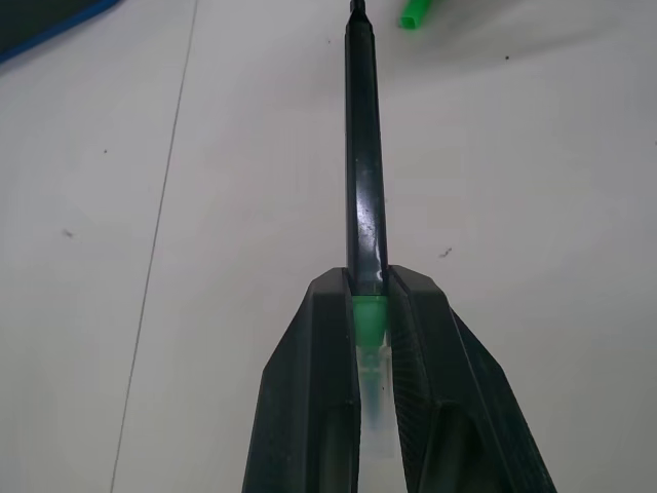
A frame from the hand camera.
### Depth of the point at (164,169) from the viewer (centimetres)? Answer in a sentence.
Looking through the camera, the point at (164,169) is about 29.3 centimeters away.

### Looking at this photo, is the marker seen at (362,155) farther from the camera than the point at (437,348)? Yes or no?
Yes

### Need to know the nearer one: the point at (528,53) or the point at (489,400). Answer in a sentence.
Comparing the point at (528,53) with the point at (489,400), the nearer to the camera is the point at (489,400).

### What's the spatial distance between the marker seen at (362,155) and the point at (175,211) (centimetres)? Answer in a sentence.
The distance separating the marker seen at (362,155) and the point at (175,211) is roughly 19.5 centimeters.

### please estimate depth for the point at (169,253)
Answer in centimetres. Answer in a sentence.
The point at (169,253) appears at a camera distance of 25.1 centimeters.

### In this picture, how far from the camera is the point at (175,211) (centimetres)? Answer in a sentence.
The point at (175,211) has a depth from the camera of 26.4 centimeters.

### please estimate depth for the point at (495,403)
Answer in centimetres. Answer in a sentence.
The estimated depth of the point at (495,403) from the camera is 6.1 centimeters.

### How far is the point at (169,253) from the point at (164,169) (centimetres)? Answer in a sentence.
In the real scene, the point at (169,253) and the point at (164,169) are separated by 7.6 centimeters, point to point.

